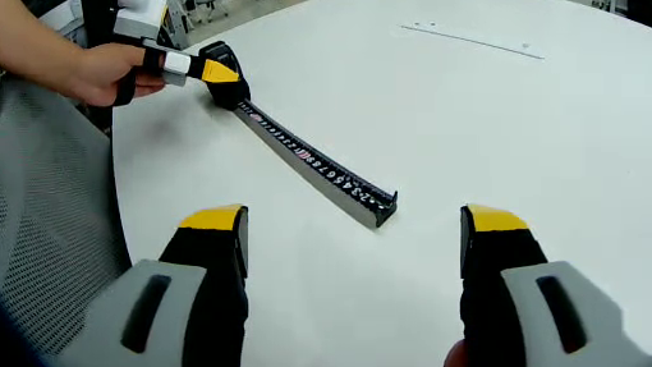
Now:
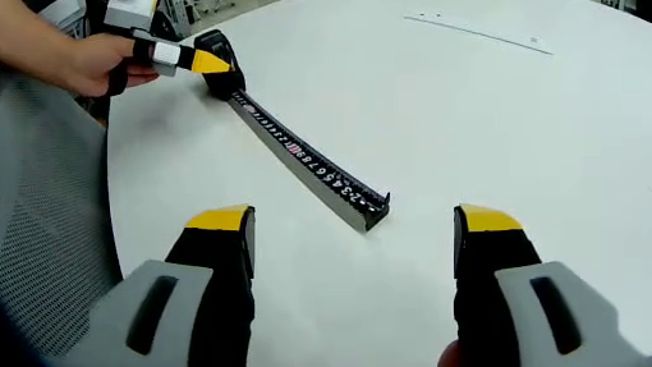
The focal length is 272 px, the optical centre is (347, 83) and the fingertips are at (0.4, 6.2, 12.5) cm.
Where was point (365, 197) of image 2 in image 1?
[374, 196]
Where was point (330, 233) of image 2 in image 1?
[338, 232]
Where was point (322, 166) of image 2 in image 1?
[332, 170]
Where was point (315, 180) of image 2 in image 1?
[325, 183]
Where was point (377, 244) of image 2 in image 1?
[386, 241]
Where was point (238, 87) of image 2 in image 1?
[243, 97]
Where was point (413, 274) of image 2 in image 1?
[419, 272]
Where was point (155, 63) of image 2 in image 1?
[165, 72]
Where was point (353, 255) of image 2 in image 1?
[360, 253]
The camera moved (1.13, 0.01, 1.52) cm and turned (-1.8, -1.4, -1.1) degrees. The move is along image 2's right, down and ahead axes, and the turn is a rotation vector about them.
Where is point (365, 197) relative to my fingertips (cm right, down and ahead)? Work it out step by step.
Same point in image 1: (374, 196)
Lens distortion: too large to triangulate
Depth by eye ~ 18.3 cm
Right of the camera ~ 1.3 cm
Down from the camera ~ 8.2 cm
From the fingertips = (right, down, depth) - fingertips = (1.3, 8.2, 18.3) - (0.4, 6.2, 12.5) = (0.9, 2.0, 5.8) cm
Is that point where the fingertips would close? no
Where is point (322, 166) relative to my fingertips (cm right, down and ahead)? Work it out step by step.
Same point in image 1: (332, 170)
Lens distortion: small
Without the rotation = (332, 170) rotated by (1.8, 1.4, 1.1) degrees = (337, 160)
Disparity in x = 337 - 322 = 15 px
Pixels from centre = 337 - 347 = -10 px
Depth = (focal length * move right - pixels from centre * move ahead) / disparity = (272 * 1.13 - (-10) * 1.52) / 15 = (307.36 - (-15.2)) / 15 = 322.56 / 15 = 21.5 cm
Right of the camera ~ -2.0 cm
Down from the camera ~ 6.8 cm
From the fingertips = (right, down, depth) - fingertips = (-2.0, 6.8, 21.5) - (0.4, 6.2, 12.5) = (-2.4, 0.6, 9.0) cm
Is that point where the fingertips would close? no
